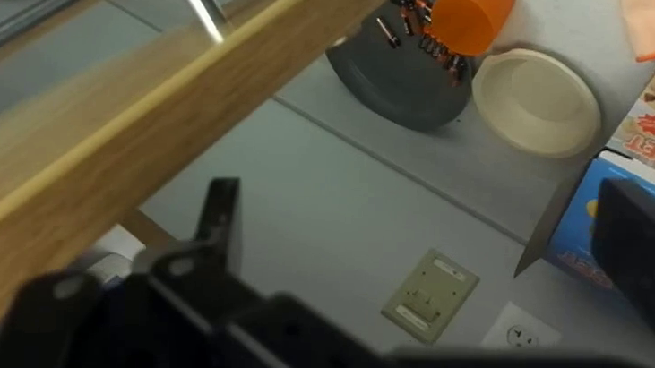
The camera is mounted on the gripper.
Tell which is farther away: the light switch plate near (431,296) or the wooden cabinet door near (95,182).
The light switch plate
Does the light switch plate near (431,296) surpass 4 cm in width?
Yes
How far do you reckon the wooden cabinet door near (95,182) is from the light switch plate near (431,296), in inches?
Approximately 28.8 in
